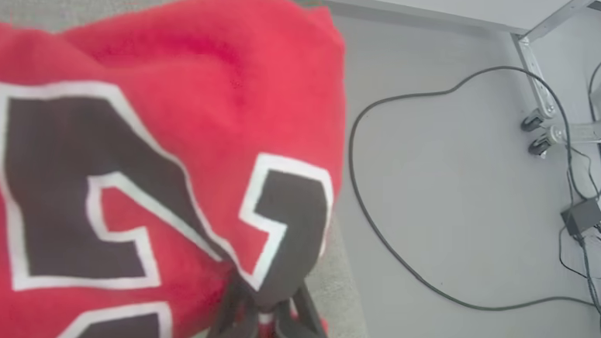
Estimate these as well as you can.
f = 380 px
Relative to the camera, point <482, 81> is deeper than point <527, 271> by 13.1 cm.
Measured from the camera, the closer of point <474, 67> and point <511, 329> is point <511, 329>.
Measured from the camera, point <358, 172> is 54.3 cm away.
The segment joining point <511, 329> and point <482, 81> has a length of 37.8 cm.
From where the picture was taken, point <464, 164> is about 54.5 cm away.
